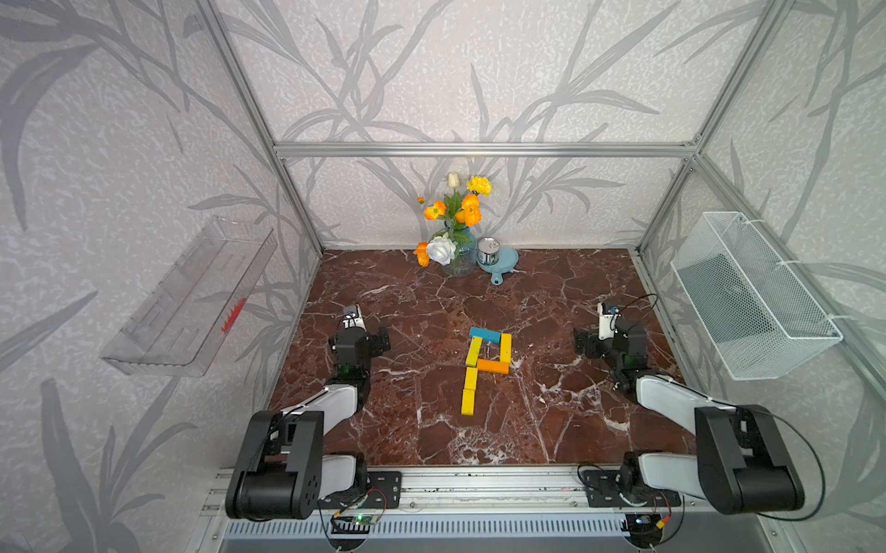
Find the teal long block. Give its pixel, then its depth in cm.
(489, 335), 99.3 cm
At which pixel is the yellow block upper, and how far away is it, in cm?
(473, 352), 95.9 cm
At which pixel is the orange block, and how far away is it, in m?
(484, 365), 0.938 m
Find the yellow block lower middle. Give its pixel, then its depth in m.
(471, 372), 0.921 m
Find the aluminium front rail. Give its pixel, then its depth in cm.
(450, 492), 76.2 cm
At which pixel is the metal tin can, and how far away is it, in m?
(489, 247), 1.162 m
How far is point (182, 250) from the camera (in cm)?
68.4
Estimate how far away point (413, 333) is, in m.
1.011
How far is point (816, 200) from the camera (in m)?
0.662
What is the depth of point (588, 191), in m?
1.102
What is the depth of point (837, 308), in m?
0.615
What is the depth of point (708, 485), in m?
0.453
